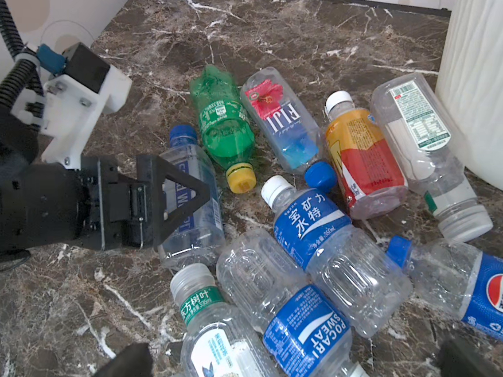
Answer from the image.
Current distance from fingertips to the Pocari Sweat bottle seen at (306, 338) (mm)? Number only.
141
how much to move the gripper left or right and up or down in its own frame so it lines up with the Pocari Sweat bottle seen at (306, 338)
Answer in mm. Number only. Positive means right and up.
11, -108
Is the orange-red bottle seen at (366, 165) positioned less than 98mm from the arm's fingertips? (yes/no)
no
